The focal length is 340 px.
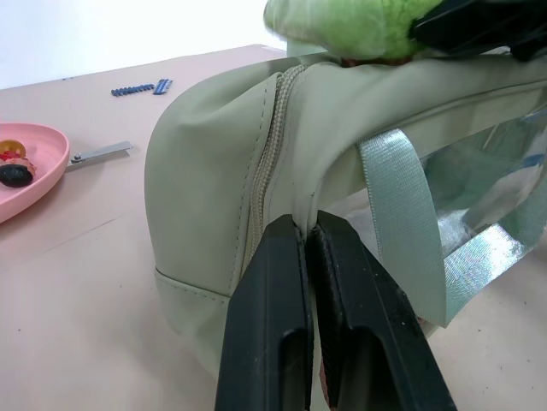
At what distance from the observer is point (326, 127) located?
101mm

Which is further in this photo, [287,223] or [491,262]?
[491,262]

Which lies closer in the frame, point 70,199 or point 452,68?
point 452,68

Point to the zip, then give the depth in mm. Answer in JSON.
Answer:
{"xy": [271, 152], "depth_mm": 113}

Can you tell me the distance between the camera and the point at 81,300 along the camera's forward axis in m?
0.208

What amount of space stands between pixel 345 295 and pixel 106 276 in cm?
20.7

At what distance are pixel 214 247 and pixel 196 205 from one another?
0.019 m

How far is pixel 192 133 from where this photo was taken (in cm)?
12.1

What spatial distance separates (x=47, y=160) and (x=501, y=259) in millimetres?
357

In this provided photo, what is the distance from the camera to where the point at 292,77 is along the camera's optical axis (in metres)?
0.114

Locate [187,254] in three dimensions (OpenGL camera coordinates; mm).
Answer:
(-37, -21, -143)

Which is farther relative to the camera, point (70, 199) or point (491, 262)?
point (70, 199)

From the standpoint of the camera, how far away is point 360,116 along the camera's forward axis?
0.338 ft

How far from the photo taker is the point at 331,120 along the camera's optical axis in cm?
10.3

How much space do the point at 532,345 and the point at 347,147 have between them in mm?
206

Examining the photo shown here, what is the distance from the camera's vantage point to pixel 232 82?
128mm

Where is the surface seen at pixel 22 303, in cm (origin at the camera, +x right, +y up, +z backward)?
(-15.4, -6.0, -20.3)

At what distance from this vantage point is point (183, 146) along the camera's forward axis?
0.411 feet
